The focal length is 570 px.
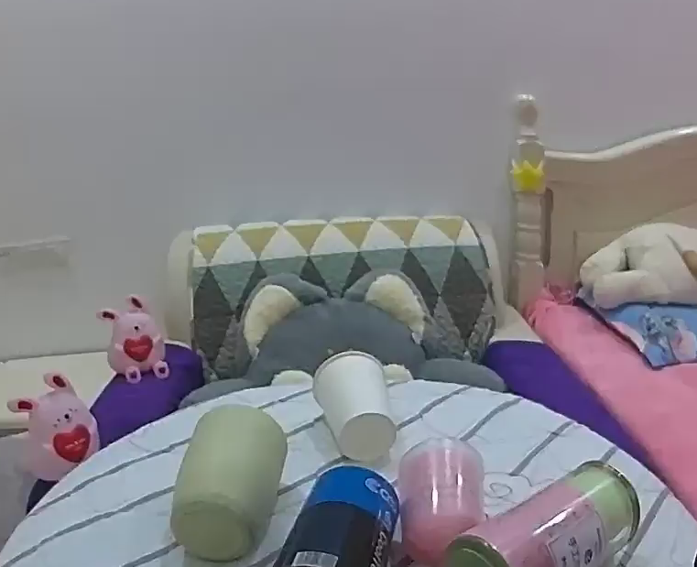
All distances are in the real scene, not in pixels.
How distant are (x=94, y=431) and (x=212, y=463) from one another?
43.5cm

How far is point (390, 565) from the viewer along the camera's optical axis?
34.6 cm

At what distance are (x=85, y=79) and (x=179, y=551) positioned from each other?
4.127 feet

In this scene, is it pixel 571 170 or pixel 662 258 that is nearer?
pixel 662 258

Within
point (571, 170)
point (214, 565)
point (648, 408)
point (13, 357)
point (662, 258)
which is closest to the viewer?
point (214, 565)

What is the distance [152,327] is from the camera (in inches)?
40.62

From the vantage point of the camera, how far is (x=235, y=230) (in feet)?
4.264

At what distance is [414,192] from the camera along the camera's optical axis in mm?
1360

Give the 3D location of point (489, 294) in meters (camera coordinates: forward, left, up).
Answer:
(1.222, -0.310, -0.015)

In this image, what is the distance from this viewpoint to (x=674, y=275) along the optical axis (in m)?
1.149

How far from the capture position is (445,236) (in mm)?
1277

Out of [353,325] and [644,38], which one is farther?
[644,38]

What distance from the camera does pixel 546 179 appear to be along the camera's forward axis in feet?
4.294

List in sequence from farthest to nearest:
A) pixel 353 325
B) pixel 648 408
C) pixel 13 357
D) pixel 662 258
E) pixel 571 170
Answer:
pixel 13 357 > pixel 571 170 > pixel 662 258 > pixel 353 325 > pixel 648 408

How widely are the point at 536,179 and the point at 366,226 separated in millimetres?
423

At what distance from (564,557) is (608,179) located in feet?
4.122

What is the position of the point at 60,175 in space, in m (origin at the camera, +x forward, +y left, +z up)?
(1.309, 0.716, 0.311)

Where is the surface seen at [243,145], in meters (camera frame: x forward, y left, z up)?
(1.315, 0.238, 0.337)

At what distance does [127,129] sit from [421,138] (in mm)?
703

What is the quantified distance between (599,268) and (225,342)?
2.877 feet

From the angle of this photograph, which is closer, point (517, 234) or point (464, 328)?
point (464, 328)

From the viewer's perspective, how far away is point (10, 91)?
1.234 meters

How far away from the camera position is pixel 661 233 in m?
1.236
